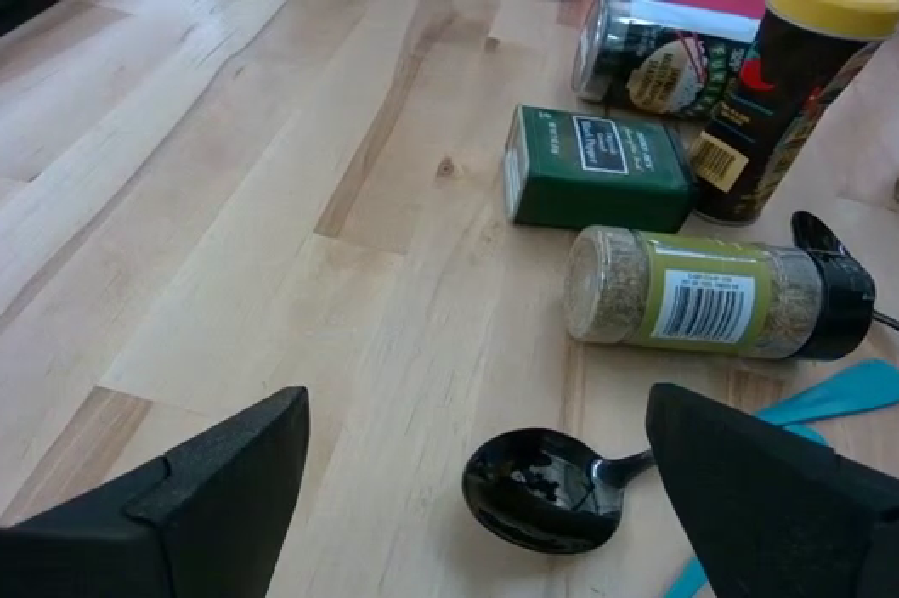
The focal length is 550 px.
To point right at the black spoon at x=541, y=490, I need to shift 2.2 centimeters to the right and 4.7 centimeters down.
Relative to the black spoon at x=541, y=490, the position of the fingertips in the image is higher.
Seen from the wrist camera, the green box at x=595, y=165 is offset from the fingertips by 6.4 centimeters to the right.
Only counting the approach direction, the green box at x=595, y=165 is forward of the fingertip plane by 15.8 centimeters.
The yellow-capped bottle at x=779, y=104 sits 21.5 centimeters from the gripper's fingertips.
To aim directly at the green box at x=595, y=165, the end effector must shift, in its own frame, up.
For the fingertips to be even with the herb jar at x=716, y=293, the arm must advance 8.9 centimeters.
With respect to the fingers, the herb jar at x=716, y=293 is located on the right.
